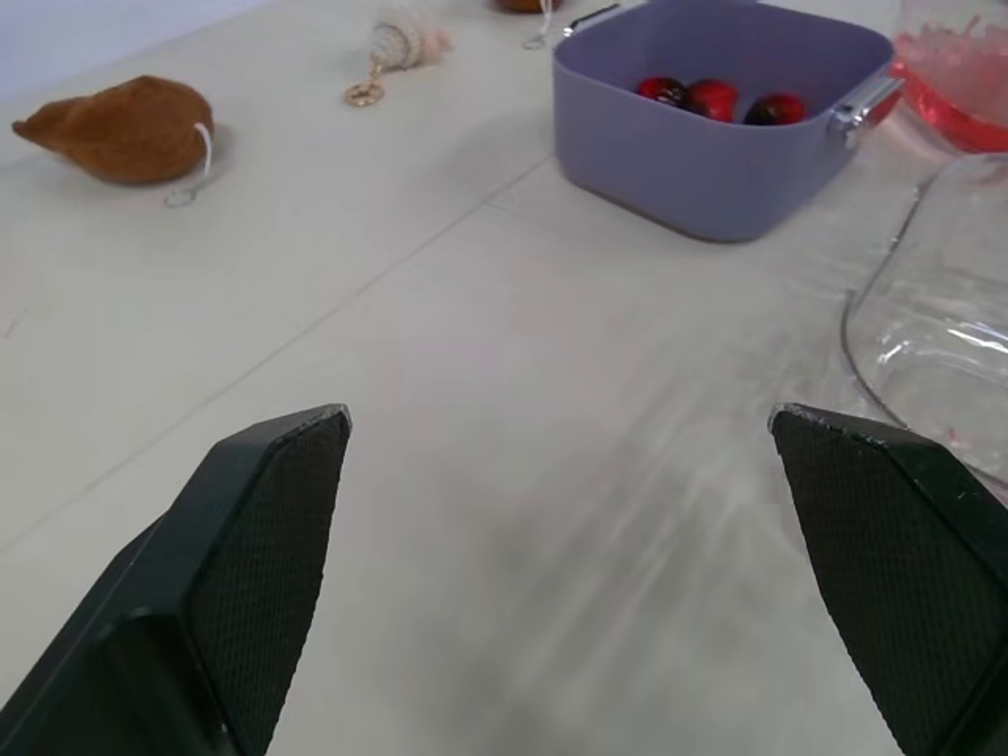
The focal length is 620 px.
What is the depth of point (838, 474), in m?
0.082
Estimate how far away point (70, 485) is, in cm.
22.1
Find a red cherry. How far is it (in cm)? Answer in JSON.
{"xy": [778, 109], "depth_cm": 34.5}
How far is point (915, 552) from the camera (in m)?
0.067
